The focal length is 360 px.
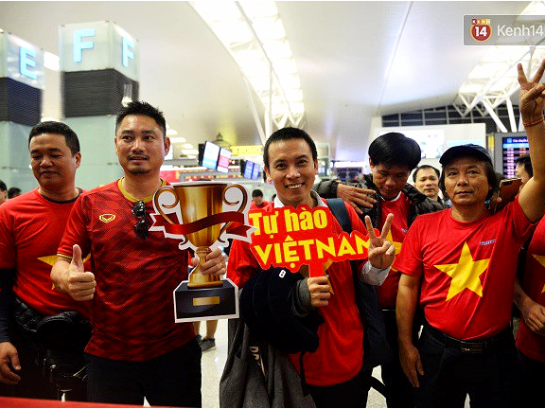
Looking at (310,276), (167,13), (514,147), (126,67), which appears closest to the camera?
(310,276)

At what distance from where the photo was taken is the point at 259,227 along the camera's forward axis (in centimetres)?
105

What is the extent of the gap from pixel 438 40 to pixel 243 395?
6.87 metres

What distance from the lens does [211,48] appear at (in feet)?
25.5

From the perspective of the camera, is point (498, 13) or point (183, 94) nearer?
point (498, 13)

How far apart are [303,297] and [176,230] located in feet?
1.26

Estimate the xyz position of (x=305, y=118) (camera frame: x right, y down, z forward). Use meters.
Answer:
(1.34, -3.53, 14.88)

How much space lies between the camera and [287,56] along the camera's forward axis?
954 centimetres

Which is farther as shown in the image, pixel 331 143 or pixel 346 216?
pixel 331 143

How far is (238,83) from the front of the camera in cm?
1014

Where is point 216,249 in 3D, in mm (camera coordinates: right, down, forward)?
(-153, 122, 981)

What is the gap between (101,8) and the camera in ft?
18.1

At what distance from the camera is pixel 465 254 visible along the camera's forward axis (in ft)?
4.61

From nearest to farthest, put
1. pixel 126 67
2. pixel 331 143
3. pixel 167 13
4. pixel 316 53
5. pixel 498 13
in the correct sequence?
1. pixel 498 13
2. pixel 126 67
3. pixel 167 13
4. pixel 316 53
5. pixel 331 143

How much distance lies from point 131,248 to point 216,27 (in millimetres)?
7178

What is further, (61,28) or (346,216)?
(61,28)

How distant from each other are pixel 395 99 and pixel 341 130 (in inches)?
182

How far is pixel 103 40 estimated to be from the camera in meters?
2.40

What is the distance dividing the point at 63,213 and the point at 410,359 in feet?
5.11

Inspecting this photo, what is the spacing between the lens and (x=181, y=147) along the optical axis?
54.3ft

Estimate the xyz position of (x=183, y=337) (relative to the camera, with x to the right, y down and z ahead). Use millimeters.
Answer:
(-331, 492, 1339)

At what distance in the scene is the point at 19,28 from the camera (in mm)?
5660

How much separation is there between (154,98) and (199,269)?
10047 mm
